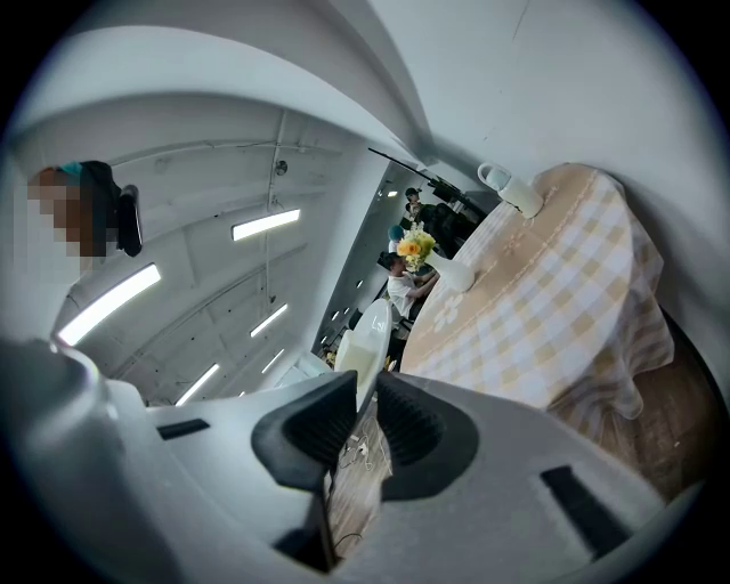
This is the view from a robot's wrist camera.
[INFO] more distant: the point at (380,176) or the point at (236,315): The point at (236,315).
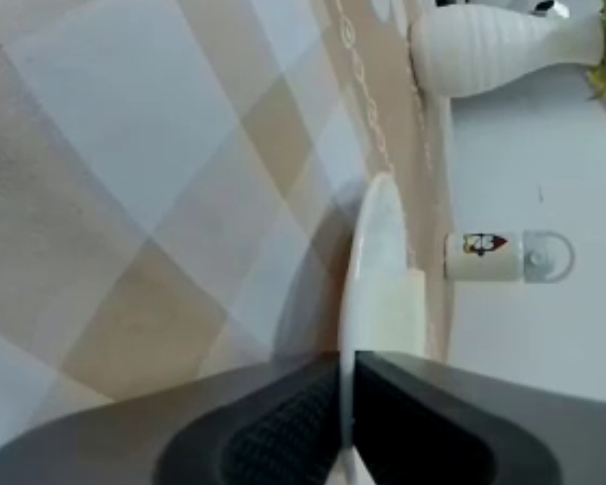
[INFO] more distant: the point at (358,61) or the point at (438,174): The point at (438,174).
